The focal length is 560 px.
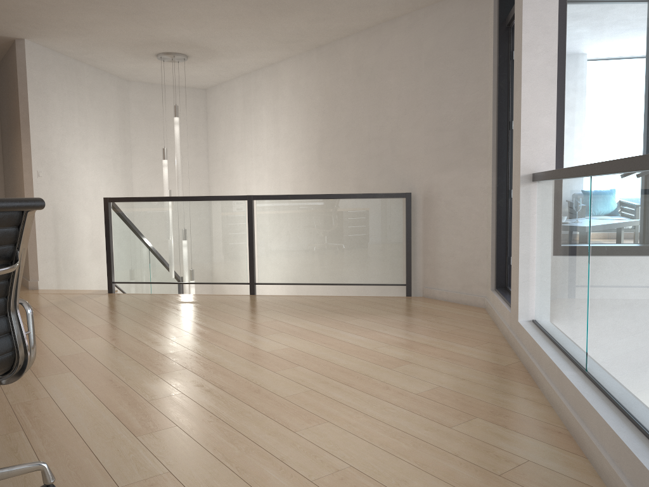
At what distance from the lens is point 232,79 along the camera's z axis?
8203mm

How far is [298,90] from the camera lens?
271 inches

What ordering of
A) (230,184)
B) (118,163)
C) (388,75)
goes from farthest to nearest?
(230,184)
(118,163)
(388,75)

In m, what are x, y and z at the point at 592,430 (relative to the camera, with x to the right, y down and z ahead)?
(0.99, 0.69, 2.07)

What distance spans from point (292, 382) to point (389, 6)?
3.69m

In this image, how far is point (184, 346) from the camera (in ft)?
12.3

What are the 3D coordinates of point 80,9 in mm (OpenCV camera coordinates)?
(-2205, -2119, 5085)

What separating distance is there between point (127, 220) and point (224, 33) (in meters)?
2.21

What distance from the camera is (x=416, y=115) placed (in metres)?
5.35

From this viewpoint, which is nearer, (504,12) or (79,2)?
(504,12)

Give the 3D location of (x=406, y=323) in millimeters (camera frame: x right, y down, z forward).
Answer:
(631, 612, 4322)

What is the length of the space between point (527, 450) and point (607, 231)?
895mm

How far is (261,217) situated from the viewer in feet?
18.4

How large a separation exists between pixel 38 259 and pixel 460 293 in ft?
14.9

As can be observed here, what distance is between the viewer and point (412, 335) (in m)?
3.95

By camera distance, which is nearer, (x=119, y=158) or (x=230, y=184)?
(x=119, y=158)

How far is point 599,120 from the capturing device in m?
3.44

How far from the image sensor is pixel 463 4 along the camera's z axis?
4826 mm

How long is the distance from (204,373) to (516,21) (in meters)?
2.83

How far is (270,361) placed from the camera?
3364 mm

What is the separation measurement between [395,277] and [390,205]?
0.70m

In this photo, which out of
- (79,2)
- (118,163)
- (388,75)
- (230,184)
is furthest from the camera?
(230,184)
